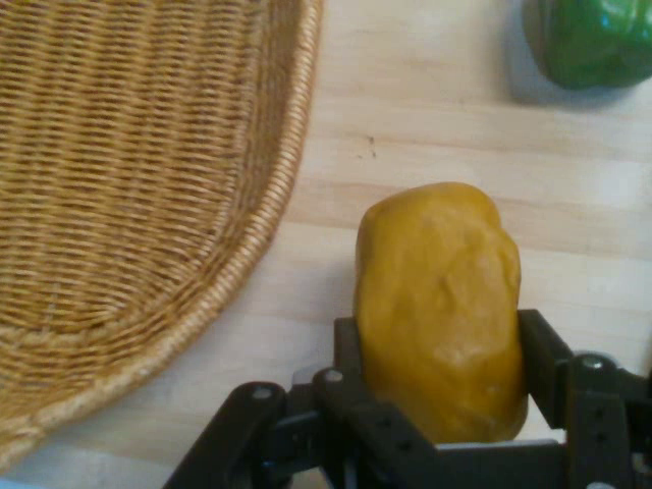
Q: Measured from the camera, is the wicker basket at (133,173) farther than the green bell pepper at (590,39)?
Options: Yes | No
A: Yes
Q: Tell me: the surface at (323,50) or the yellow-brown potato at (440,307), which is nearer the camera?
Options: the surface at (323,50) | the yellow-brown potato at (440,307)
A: the yellow-brown potato at (440,307)
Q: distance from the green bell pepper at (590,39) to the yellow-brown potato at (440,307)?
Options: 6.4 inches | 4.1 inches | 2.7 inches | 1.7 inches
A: 6.4 inches
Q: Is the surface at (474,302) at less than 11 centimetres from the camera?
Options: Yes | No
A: No
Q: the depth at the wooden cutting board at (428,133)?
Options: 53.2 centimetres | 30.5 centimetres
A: 30.5 centimetres
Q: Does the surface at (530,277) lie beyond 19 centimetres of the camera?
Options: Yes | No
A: Yes
